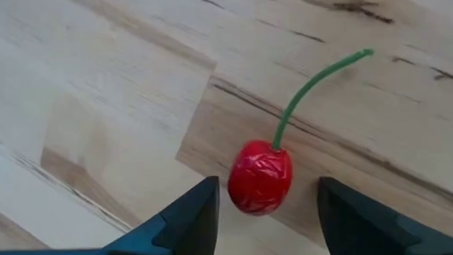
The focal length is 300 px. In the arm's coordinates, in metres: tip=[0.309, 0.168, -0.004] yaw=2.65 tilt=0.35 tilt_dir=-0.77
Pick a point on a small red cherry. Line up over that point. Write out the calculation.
Small red cherry: at (259, 178)
Spot straight below the gripper: (271, 187)
Gap right in the image ≈ -0.001 m
Gap up in the image ≈ 0.008 m
Image right, in the arm's axes = (cos(yaw), sin(yaw)) = (cos(2.65), sin(2.65)) = (-0.882, 0.472)
Image up, in the arm's axes = (-sin(yaw), cos(yaw)) = (-0.472, -0.882)
Move = gap right * image right + gap up * image up = -0.001 * (-0.882, 0.472) + 0.008 * (-0.472, -0.882) = (-0.003, -0.008) m
Target = tip + move = (0.309, 0.168) + (-0.003, -0.008) = (0.306, 0.160) m
Distance to move = sqrt((-0.003)^2 + (-0.008)^2) = 0.009 m
Lined up already (within 0.02 m)? 0.009 < 0.02, so yes
